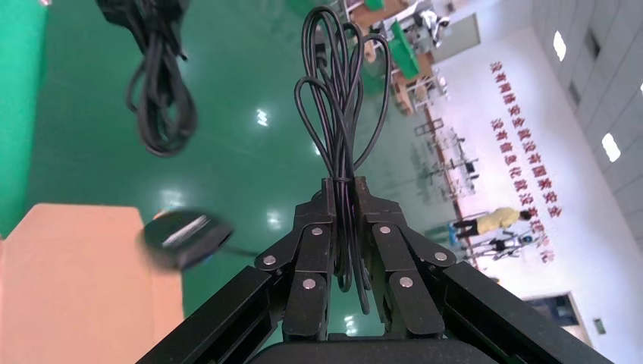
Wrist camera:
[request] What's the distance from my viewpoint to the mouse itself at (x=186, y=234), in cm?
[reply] It's about 58.4 centimetres away.
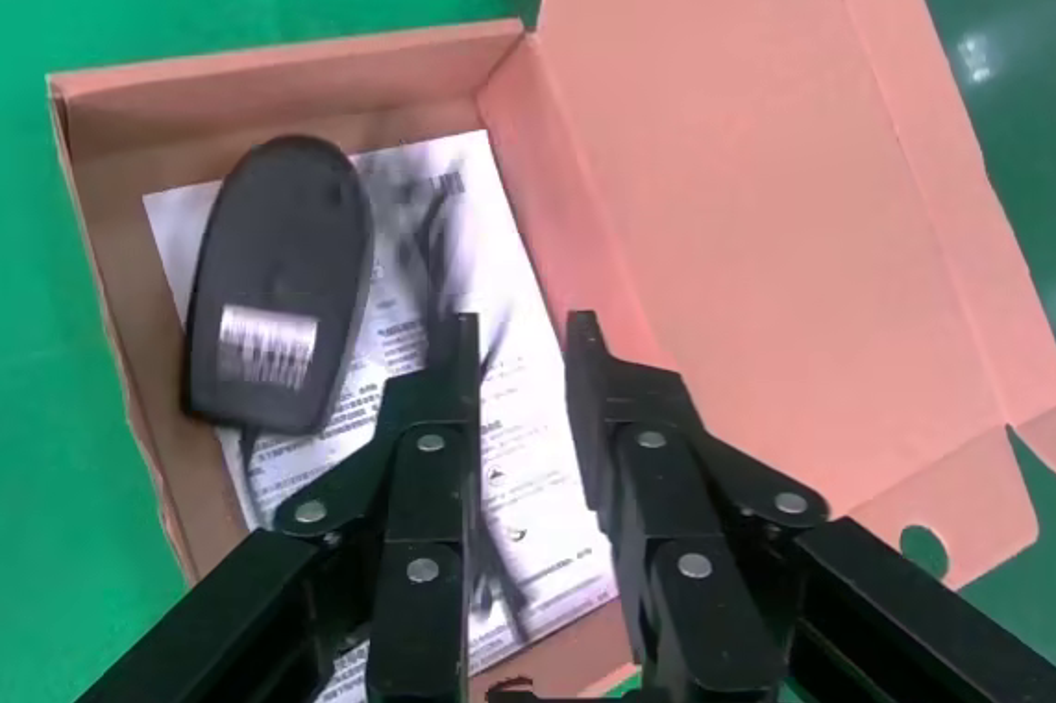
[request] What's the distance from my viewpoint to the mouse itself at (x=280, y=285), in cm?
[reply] It's about 27.0 centimetres away.
